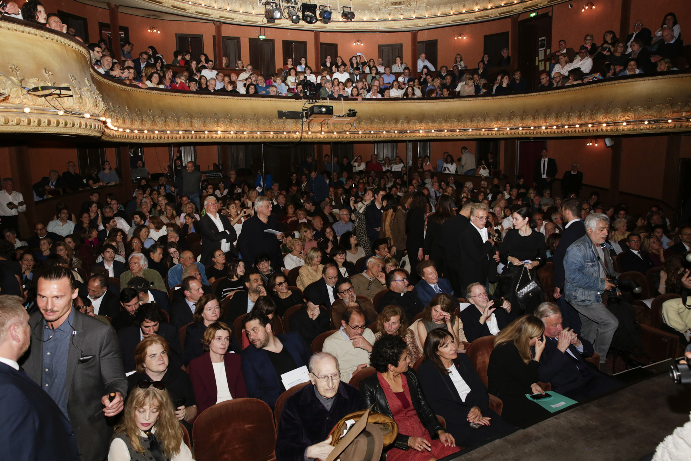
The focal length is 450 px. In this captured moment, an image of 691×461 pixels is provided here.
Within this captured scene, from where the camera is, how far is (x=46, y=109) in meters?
5.12

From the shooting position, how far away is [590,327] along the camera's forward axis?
4402 millimetres

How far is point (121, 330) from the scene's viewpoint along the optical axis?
3.79m

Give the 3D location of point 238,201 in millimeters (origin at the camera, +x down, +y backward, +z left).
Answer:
(-550, -8430, 2001)

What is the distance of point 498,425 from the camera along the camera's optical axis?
328 cm

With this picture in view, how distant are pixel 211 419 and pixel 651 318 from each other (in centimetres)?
440

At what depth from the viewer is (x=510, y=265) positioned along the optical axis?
16.0 ft

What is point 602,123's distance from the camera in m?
9.82

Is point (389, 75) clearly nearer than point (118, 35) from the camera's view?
No

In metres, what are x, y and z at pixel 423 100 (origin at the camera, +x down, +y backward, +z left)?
(-3.65, -12.72, -2.21)

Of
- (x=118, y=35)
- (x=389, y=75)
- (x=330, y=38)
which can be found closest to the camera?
(x=118, y=35)

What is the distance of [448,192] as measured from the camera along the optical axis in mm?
10258

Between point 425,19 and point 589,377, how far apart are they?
13.6 m

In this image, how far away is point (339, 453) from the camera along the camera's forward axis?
2082mm

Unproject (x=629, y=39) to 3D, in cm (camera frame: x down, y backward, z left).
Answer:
(-422, -998, -629)

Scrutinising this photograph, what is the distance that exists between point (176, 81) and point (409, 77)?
666cm

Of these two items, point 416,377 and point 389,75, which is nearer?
point 416,377

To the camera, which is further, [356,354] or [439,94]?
[439,94]

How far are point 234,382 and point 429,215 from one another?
3.96 m

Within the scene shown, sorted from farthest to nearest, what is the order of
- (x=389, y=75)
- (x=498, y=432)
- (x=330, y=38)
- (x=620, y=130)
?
(x=330, y=38), (x=389, y=75), (x=620, y=130), (x=498, y=432)

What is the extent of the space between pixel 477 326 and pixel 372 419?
7.11ft

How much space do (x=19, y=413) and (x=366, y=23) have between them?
15.3 m

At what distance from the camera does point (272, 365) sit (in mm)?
3486
